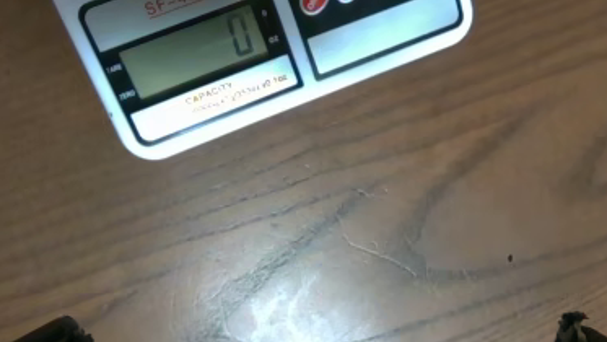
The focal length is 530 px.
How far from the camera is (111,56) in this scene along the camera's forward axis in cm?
19.3

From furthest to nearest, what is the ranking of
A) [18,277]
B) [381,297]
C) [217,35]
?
[381,297] > [18,277] > [217,35]

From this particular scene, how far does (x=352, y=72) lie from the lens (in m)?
0.21

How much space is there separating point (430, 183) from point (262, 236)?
0.263 feet

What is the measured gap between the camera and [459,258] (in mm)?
250

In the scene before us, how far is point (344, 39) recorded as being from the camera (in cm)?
20.9

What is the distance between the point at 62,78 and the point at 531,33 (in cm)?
20.3

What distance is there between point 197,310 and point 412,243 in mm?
101

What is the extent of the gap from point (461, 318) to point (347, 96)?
4.80 inches

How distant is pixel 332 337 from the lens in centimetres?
24.6

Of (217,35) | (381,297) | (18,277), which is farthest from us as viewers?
(381,297)

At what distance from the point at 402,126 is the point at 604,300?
0.15m

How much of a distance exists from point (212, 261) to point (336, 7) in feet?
0.39

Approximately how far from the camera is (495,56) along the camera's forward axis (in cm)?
23.8

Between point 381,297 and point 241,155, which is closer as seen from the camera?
point 241,155

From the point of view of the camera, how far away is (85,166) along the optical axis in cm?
21.7

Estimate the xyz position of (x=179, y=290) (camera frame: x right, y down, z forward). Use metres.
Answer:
(-0.053, 0.052, 0.231)

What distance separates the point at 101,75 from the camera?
0.20 meters

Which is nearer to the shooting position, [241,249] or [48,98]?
[48,98]

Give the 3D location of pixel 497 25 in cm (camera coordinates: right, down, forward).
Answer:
(8.8, -6.6, 23.5)

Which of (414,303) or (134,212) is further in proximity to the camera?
(414,303)

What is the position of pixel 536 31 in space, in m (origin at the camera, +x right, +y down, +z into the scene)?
(0.108, -0.064, 0.239)

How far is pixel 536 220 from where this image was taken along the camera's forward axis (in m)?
0.25
